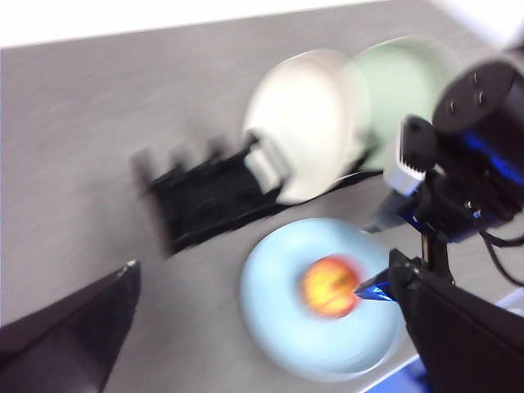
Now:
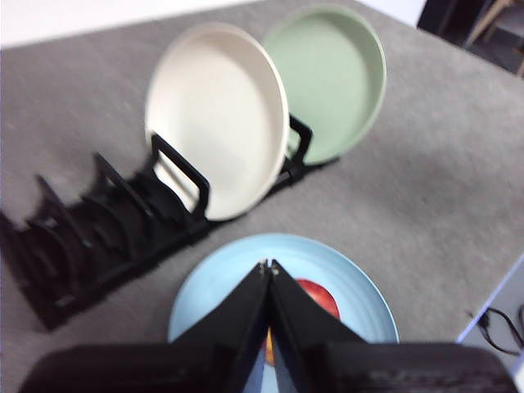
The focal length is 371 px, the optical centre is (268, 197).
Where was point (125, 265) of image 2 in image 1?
[221, 222]
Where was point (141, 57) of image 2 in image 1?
[249, 53]
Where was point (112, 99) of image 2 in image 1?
[223, 88]
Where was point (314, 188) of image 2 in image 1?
[369, 191]
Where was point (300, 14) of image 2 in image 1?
[388, 46]
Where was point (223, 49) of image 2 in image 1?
[319, 76]
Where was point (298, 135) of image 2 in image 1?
[364, 147]
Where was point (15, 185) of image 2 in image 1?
[151, 148]
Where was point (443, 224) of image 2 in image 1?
[472, 243]
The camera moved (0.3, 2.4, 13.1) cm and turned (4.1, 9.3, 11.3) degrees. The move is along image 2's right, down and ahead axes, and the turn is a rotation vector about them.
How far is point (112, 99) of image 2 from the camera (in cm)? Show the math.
Match in image 1: (223, 88)
Lens distortion: small
Corrected for the turn = (223, 88) rotated by (-4.1, -9.3, -11.3) degrees = (143, 130)
Disparity in x = 143 − 112 = 31 px
Pixels from centre = 143 − 268 = -125 px
Depth = (focal length × move right − pixels from centre × move ahead) / disparity = (371 × 0.3 − (-125) × 13.1) / 31 = (111.3 − (-1637.5)) / 31 = 1748.8 / 31 = 56.4 cm
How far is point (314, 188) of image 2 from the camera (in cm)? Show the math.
Match in image 1: (369, 191)
Lens distortion: small
Corrected for the turn = (369, 191) rotated by (-4.1, -9.3, -11.3) degrees = (306, 204)
Disparity in y = 204 − 188 = 16 px
Pixels from centre = 204 − 197 = 7 px
Depth = (focal length × move down − pixels from centre × move ahead) / disparity = (371 × 2.4 − 7 × 13.1) / 16 = (890.4 − 91.7) / 16 = 798.7 / 16 = 49.9 cm
